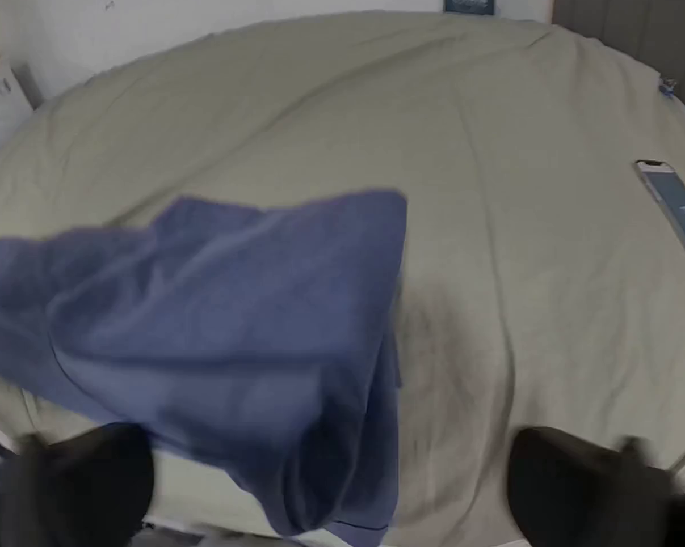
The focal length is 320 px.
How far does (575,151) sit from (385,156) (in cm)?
20.4

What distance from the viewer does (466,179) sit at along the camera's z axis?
246mm

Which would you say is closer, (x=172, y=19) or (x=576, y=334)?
(x=576, y=334)

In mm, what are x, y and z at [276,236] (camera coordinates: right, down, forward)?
(-46, -26, 224)

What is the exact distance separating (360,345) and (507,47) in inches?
23.29

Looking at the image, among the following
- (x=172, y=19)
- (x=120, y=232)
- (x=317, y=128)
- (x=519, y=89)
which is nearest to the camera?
(x=120, y=232)

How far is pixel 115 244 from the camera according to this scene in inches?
9.30

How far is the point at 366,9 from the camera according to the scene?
82.8cm

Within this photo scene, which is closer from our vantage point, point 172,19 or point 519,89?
point 519,89

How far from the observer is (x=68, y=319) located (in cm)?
19.3

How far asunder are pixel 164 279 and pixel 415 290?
0.575 feet

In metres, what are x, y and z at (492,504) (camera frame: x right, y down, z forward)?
(0.076, 0.114, 0.122)

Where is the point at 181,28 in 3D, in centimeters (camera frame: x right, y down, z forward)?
(-57.5, -90.2, 85.6)

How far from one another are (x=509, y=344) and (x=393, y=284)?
7.9cm

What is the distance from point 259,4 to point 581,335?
4.029 feet

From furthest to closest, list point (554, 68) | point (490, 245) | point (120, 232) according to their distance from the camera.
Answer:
point (554, 68), point (120, 232), point (490, 245)

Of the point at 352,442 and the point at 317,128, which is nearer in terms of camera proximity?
the point at 352,442

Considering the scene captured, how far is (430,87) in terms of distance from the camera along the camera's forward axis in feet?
1.12

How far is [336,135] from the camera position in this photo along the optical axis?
29.4 centimetres

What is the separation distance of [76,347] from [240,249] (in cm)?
15.6

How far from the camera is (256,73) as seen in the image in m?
0.43

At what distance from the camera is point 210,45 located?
674 mm

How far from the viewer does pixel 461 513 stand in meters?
0.12
